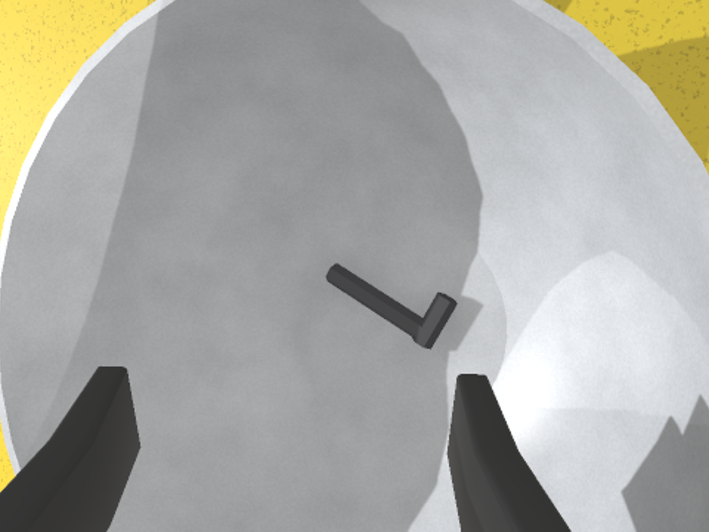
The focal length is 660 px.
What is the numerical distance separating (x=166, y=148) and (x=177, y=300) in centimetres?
5.7

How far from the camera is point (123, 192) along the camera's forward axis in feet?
0.708

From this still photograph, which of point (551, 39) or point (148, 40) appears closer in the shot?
point (551, 39)

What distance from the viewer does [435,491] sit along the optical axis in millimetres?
225

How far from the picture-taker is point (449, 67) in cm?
18.3

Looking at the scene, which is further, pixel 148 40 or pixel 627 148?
pixel 148 40

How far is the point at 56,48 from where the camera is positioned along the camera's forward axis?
29.2cm

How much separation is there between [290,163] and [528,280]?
3.54 inches

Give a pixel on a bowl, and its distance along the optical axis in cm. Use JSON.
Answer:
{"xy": [417, 197], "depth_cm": 22.7}

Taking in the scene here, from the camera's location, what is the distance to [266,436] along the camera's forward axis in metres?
0.244

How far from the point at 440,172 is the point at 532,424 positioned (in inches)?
3.42

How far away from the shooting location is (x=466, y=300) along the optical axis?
224mm

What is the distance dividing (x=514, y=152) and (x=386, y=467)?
11.8 cm

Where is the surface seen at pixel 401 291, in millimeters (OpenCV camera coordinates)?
(16, 9, 233)

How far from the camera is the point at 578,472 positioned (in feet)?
0.628

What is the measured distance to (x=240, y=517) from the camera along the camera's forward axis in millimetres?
227

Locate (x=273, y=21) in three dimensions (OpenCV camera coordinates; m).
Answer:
(-0.022, -0.067, 0.181)

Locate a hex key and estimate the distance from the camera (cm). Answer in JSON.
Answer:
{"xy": [393, 309], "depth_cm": 22.7}
